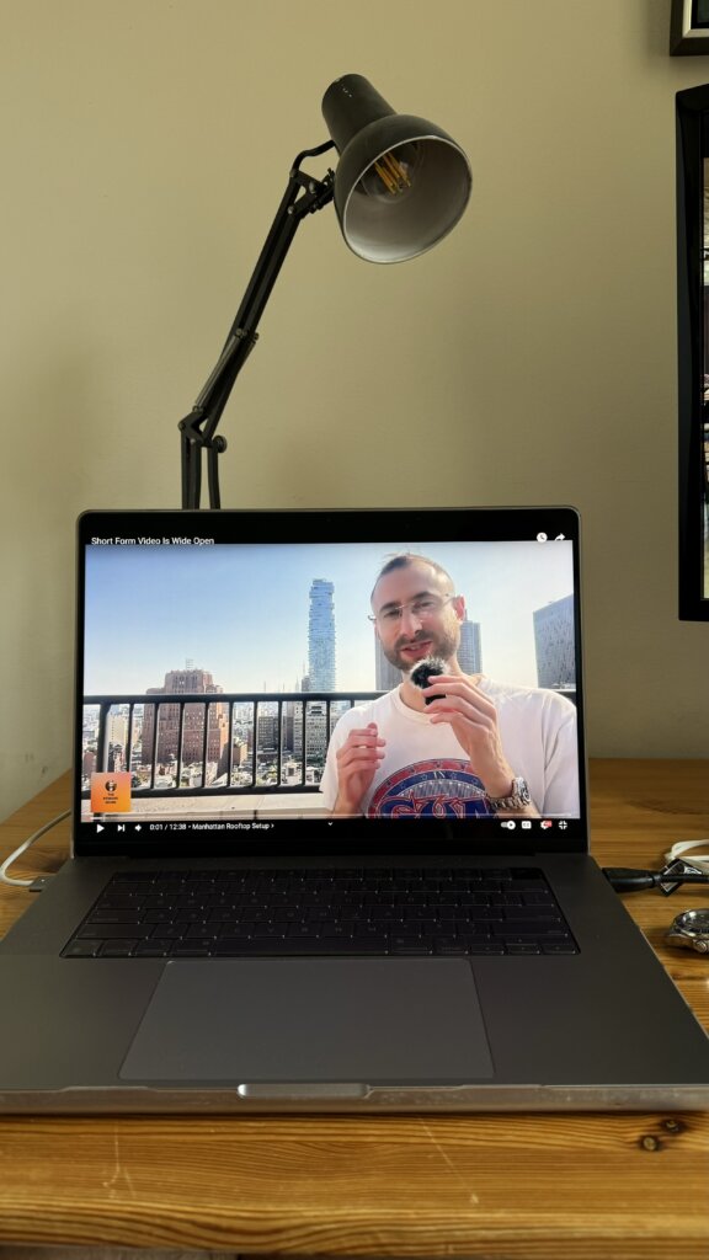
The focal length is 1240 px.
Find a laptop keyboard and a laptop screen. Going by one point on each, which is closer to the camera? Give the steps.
Laptop keyboard: at (323, 912), depth: about 75.4 cm
Laptop screen: at (328, 682), depth: about 86.4 cm
Depths: 75.4 < 86.4
Answer: laptop keyboard
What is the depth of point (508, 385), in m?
1.066
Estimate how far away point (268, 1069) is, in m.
0.607
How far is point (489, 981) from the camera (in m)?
0.673
